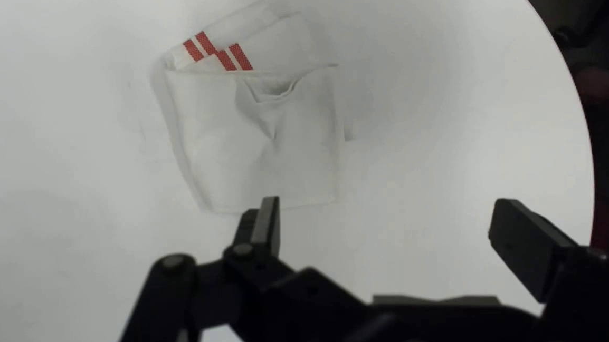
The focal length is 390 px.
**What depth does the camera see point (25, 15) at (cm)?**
roughly 34.0 cm

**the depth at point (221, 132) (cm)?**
roughly 39.0 cm

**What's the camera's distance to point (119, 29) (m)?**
roughly 0.352 m

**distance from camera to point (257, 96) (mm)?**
roughly 383 mm

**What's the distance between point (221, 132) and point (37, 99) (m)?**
roughly 0.169 m

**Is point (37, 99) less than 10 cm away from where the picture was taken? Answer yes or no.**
no

